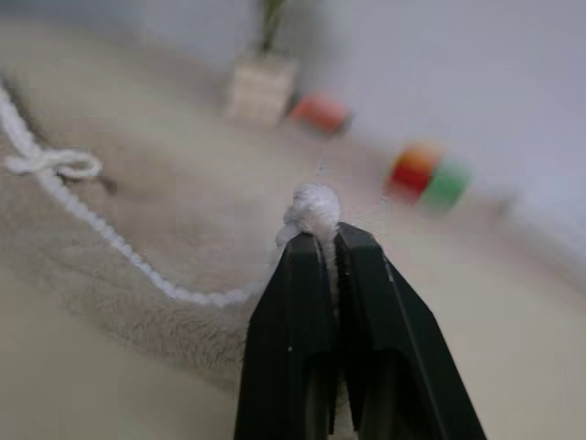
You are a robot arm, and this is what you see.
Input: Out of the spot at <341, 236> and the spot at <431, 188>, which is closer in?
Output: The spot at <341, 236> is nearer the lens.
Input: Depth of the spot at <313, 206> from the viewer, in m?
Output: About 0.094 meters.
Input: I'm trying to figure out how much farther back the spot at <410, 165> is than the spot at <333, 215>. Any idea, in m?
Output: The spot at <410, 165> sits 0.337 meters further back.
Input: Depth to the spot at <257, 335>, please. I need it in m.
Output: Estimated at 0.064 meters.
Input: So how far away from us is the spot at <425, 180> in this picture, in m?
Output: Approximately 0.427 meters.
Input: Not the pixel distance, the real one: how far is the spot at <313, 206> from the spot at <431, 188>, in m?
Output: The distance is about 0.373 meters.
